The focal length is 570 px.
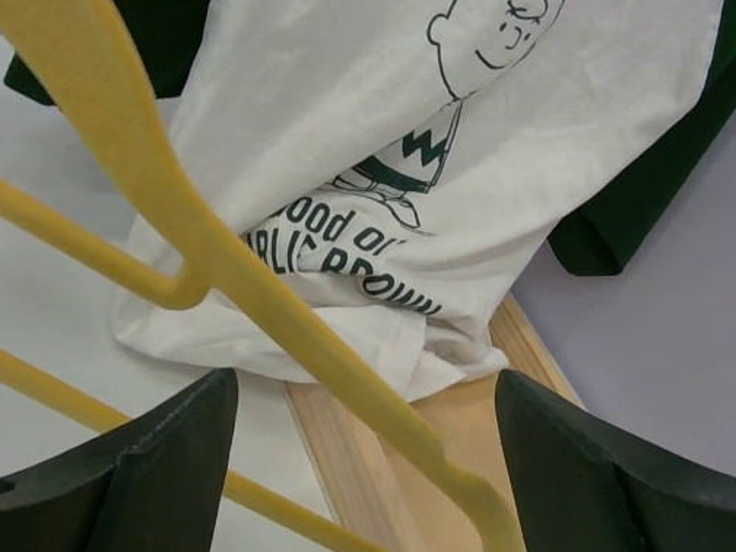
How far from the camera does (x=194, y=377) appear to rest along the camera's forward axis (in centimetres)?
36.7

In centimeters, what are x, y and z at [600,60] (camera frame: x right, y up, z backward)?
(16.2, 15.0, -40.4)

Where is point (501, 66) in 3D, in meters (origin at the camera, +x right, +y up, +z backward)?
(0.086, 0.135, -0.374)

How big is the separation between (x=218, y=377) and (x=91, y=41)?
0.252 ft

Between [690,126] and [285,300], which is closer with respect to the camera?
[285,300]

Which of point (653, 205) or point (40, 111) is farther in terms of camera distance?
point (653, 205)

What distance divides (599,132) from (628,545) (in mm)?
401

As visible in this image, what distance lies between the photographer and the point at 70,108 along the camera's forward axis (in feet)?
0.305

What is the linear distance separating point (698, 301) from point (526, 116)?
239 mm

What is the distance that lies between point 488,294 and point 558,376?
5.51 inches

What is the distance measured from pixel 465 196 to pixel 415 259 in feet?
0.261

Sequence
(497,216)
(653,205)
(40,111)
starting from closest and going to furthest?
(497,216) → (40,111) → (653,205)

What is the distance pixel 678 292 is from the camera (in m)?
0.512

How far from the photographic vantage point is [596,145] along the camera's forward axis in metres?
0.424

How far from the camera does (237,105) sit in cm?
32.7

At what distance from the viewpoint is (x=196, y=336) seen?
1.128 feet

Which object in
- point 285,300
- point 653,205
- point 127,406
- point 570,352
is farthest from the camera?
point 570,352

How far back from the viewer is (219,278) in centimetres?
11.2

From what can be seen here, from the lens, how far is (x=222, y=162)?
0.343 metres

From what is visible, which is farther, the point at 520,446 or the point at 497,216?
the point at 497,216

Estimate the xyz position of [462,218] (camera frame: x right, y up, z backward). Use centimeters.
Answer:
(6.6, 4.0, -40.1)

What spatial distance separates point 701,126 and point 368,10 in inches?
11.38

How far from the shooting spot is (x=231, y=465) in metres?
0.341
